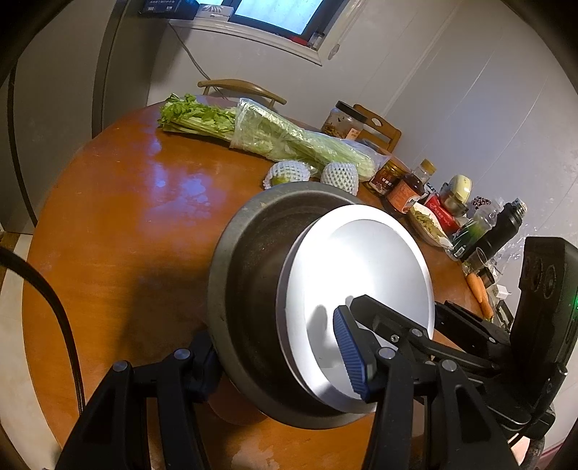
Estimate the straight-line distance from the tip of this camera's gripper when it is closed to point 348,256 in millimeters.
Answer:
51

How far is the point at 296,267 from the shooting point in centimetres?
8.7

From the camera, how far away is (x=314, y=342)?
11.8cm

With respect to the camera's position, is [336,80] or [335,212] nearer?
[335,212]

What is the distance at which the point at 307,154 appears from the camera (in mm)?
341

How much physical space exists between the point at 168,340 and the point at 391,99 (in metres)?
1.75

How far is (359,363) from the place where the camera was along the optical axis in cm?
7.4

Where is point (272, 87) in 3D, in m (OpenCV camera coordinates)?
(-0.085, -0.962, 1.027)

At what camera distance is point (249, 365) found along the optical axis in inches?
3.56

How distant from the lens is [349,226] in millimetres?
116

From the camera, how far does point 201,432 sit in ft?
0.35

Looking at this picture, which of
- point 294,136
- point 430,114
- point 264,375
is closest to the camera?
point 264,375

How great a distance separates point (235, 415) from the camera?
0.345 feet

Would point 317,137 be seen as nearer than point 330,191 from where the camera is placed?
No

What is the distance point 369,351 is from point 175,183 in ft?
0.85

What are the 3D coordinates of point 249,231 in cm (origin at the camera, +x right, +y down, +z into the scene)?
(-1.8, -1.0, 10.6)

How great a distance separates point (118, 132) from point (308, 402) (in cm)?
42.8

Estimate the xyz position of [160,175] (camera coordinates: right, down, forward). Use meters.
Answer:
(-0.157, -0.097, 0.232)

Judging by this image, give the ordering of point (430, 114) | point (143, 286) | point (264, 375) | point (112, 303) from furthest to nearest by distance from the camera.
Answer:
point (430, 114), point (143, 286), point (112, 303), point (264, 375)

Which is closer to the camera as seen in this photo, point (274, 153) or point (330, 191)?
point (330, 191)

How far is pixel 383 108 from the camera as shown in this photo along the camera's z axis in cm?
122.7

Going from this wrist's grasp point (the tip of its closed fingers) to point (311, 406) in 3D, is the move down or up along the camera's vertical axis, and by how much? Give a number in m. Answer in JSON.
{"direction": "down", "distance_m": 0.041}

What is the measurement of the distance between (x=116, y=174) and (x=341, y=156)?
0.34 meters

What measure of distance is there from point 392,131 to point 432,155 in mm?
330

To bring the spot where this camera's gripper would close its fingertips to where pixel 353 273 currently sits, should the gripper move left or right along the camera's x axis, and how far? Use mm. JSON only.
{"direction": "right", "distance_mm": 44}

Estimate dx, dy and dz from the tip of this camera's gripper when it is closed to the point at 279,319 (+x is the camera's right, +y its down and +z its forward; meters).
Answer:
(-0.003, -0.009, -0.047)

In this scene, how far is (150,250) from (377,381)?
0.642 feet
